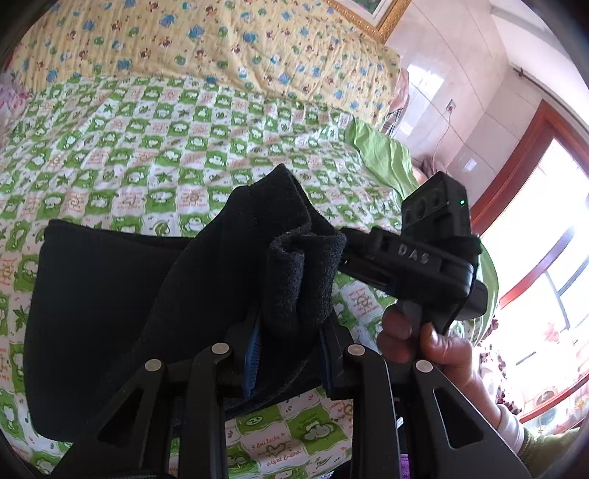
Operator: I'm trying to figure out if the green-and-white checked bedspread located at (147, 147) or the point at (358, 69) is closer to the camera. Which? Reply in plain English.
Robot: Between the point at (358, 69) and the green-and-white checked bedspread located at (147, 147), the nearer to the camera turns out to be the green-and-white checked bedspread located at (147, 147).
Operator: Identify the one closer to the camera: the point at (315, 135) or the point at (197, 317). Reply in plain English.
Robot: Between the point at (315, 135) and the point at (197, 317), the one closer to the camera is the point at (197, 317).
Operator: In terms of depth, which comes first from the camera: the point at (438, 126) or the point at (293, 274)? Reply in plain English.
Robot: In this photo, of the point at (438, 126) and the point at (293, 274), the one closer to the camera is the point at (293, 274).
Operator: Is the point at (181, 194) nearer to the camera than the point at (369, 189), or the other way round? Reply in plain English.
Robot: Out of the point at (369, 189) and the point at (181, 194), closest to the camera is the point at (181, 194).
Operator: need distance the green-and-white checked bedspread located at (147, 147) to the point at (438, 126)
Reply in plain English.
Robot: From the green-and-white checked bedspread located at (147, 147) to the point at (438, 126) it is 163.1 cm.
